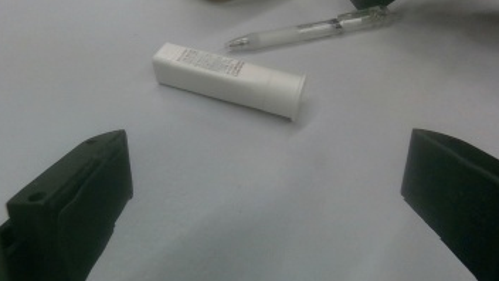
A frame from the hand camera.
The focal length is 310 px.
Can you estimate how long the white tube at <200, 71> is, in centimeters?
8.7 centimeters.

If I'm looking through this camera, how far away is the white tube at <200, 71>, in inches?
6.9 inches.

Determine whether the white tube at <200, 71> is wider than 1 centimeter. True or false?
True.

